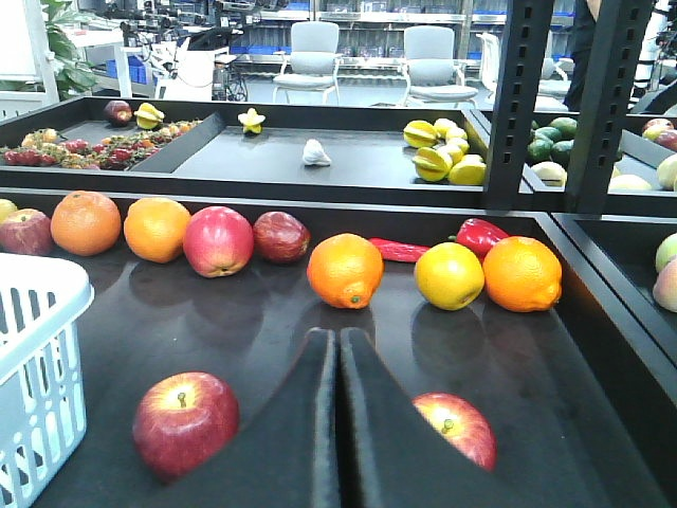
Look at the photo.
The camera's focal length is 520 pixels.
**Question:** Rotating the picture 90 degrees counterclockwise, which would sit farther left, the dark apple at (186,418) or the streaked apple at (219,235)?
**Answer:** the streaked apple

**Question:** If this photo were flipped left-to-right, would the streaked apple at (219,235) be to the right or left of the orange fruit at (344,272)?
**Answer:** right

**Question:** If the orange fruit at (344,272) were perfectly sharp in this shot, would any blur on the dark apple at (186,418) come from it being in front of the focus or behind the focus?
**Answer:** in front of the focus

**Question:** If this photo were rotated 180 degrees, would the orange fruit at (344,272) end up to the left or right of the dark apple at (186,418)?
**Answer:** left

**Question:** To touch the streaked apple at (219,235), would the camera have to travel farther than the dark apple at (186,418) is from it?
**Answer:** yes

